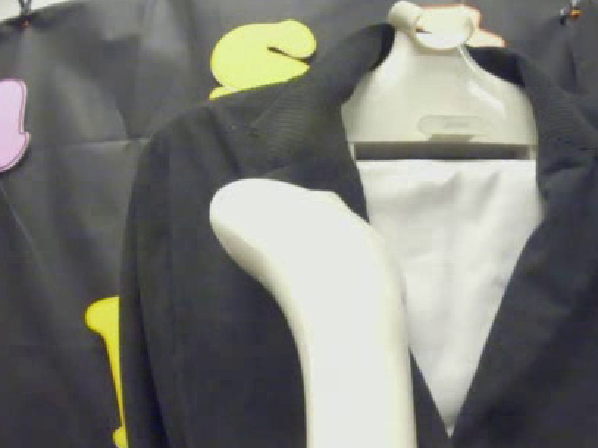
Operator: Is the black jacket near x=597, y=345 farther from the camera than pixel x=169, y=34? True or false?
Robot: False.
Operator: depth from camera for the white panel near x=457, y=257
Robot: 10.2 inches.
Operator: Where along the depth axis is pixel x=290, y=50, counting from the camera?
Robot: 31.4 inches.
